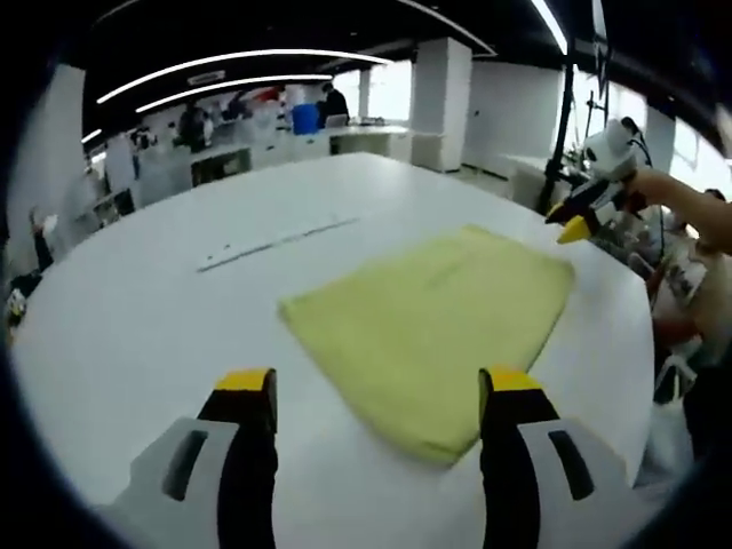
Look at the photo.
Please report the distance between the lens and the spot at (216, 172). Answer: 3.237m
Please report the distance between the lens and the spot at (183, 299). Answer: 0.241m
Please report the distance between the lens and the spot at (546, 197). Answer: 0.651m
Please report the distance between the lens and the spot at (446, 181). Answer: 0.696m
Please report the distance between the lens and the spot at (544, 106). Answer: 2.875m
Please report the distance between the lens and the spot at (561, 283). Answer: 0.301m
